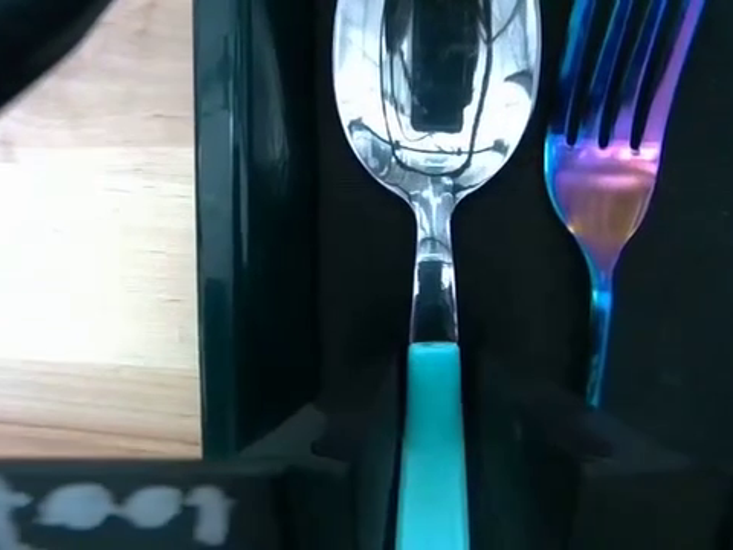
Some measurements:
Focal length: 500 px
(1) Do I correct left or right to get aligned with the iridescent fork?
Solution: Right
(2) In the wrist camera image, what side-to-side and up-down translation aligns the tool tip with the teal-handled spoon? A rough figure will do. Say it as you would aloud.
Solution: Left zero centimetres and up six centimetres
(3) Point the gripper at the iridescent fork: going by the camera picture, up or down?
Solution: Up
